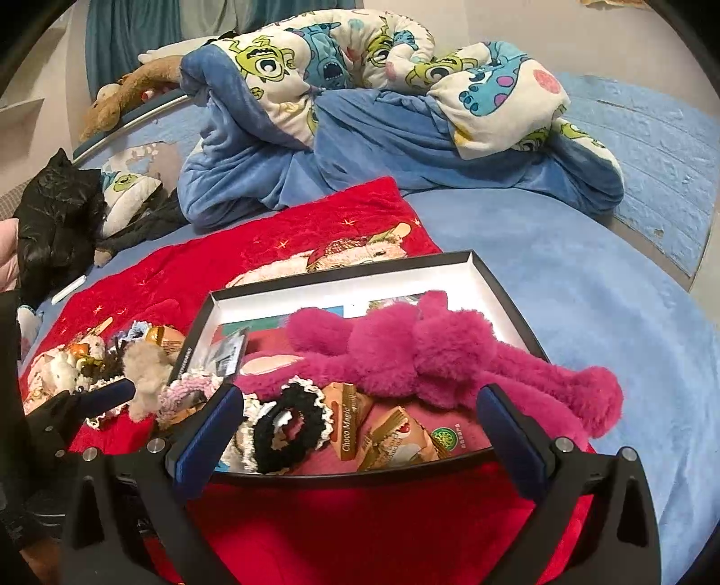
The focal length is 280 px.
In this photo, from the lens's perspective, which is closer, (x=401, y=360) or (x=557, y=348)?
(x=401, y=360)

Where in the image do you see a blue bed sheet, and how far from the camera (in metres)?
[563,279], 0.292 metres

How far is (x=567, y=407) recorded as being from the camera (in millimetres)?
107

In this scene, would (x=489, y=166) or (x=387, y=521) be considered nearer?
(x=387, y=521)

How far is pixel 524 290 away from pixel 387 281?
0.169 metres

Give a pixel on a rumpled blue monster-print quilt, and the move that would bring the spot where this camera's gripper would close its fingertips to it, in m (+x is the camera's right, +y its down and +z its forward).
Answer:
[383, 104], offset (0.062, -0.555, 0.448)

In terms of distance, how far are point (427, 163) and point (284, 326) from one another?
53.3 cm

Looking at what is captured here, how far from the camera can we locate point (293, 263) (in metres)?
0.380

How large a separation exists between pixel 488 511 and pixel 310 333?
190 mm

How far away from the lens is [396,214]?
1.478 feet

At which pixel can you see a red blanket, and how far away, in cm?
(189, 266), 44.5 cm

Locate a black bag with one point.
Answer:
(54, 221)

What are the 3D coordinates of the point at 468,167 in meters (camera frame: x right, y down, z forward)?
(0.267, -0.334, 0.577)

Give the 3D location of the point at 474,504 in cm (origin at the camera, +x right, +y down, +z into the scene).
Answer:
(7.4, 12.7, 13.1)

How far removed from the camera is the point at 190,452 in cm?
6.4

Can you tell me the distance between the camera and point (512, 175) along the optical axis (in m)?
0.566

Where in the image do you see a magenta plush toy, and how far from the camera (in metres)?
(405, 347), 0.149 metres

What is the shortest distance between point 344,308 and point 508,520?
24.0cm

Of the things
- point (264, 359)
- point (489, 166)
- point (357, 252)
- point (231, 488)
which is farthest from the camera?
point (489, 166)

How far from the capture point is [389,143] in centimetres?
57.7

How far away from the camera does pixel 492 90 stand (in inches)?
16.25

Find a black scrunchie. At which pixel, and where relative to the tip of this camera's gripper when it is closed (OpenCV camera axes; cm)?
(288, 425), offset (-4.8, 4.5, 4.1)

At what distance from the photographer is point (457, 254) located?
0.936ft
